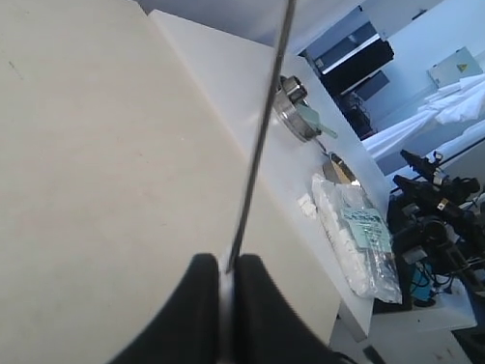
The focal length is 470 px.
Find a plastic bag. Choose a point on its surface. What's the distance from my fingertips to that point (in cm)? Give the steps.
Where the fingertips would meet: pixel (229, 283), depth ~ 12.0 cm
Plastic bag: pixel (357, 234), depth ~ 101.1 cm
Forward = object depth - fingertip depth = 101.1 - 12.0 = 89.1 cm
Right of the fingertips ~ 28.3 cm
Down from the fingertips ~ 13.2 cm
Distance = sqrt(forward**2 + right**2 + down**2) = sqrt(89.1**2 + 28.3**2 + 13.2**2) = 94.4 cm
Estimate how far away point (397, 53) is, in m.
5.361
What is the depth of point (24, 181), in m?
0.436
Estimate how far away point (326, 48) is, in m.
5.295
